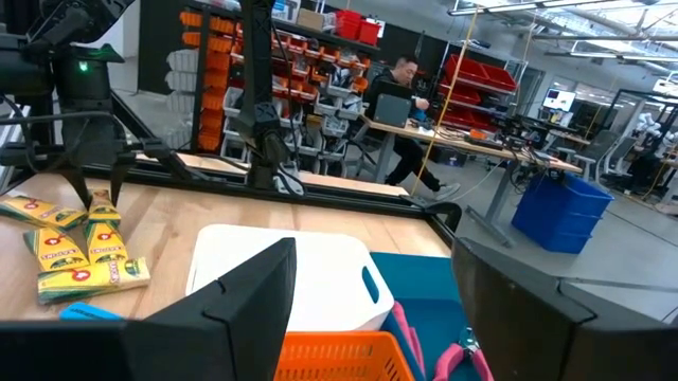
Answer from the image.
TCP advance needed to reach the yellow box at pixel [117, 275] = 9 in
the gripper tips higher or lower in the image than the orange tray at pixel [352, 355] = higher
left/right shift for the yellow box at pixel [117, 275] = left by 10 in
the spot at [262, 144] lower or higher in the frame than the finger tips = higher
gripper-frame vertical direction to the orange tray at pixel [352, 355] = down
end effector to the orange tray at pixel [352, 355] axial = 6 in
